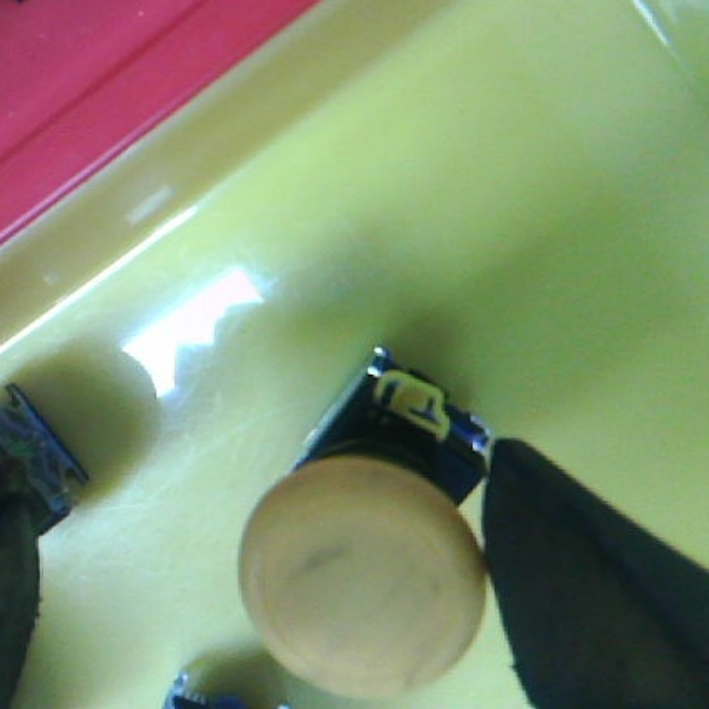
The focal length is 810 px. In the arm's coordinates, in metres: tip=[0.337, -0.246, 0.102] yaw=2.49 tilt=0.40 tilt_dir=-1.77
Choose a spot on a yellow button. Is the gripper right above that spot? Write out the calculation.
Yellow button: pixel (361, 571)
Spot straight below the gripper: (268, 511)
Gap right in the image ≈ 0.013 m
Gap up in the image ≈ -0.007 m
Image right, in the arm's axes = (cos(yaw), sin(yaw)) = (cos(2.49), sin(2.49)) = (-0.795, 0.606)
Image up, in the arm's axes = (-sin(yaw), cos(yaw)) = (-0.606, -0.795)
Move = gap right · image right + gap up · image up = 0.013 · (-0.795, 0.606) + (-0.007) · (-0.606, -0.795) = (-0.006, 0.013) m
New position = tip + move = (0.337, -0.246) + (-0.006, 0.013) = (0.331, -0.233) m
Distance to move = √((-0.006)² + 0.013²) = 0.014 m
Lined up (within 0.02 m)? 0.014 < 0.02, so yes
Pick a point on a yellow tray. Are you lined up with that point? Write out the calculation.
Yellow tray: pixel (501, 167)
Spot straight below the gripper: (268, 511)
Gap right in the image ≈ 0.043 m
Gap up in the image ≈ 0.059 m
Image right, in the arm's axes = (cos(yaw), sin(yaw)) = (cos(2.49), sin(2.49)) = (-0.795, 0.606)
Image up, in the arm's axes = (-sin(yaw), cos(yaw)) = (-0.606, -0.795)
Move = gap right · image right + gap up · image up = 0.043 · (-0.795, 0.606) + 0.059 · (-0.606, -0.795) = (-0.070, -0.021) m
New position = tip + move = (0.337, -0.246) + (-0.070, -0.021) = (0.267, -0.267) m
Distance to move = √((-0.070)² + (-0.021)²) = 0.073 m
Lined up (within 0.02 m)? 0.073 ≥ 0.02, so no
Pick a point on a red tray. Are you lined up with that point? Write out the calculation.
Red tray: pixel (7, 100)
Spot straight below the gripper: (268, 511)
Gap right in the image ≈ -0.078 m
Gap up in the image ≈ 0.083 m
Image right, in the arm's axes = (cos(yaw), sin(yaw)) = (cos(2.49), sin(2.49)) = (-0.795, 0.606)
Image up, in the arm's axes = (-sin(yaw), cos(yaw)) = (-0.606, -0.795)
Move = gap right · image right + gap up · image up = -0.078 · (-0.795, 0.606) + 0.083 · (-0.606, -0.795) = (0.012, -0.113) m
New position = tip + move = (0.337, -0.246) + (0.012, -0.113) = (0.349, -0.359) m
Distance to move = √(0.012² + (-0.113)²) = 0.114 m
Lined up (within 0.02 m)? 0.114 ≥ 0.02, so no
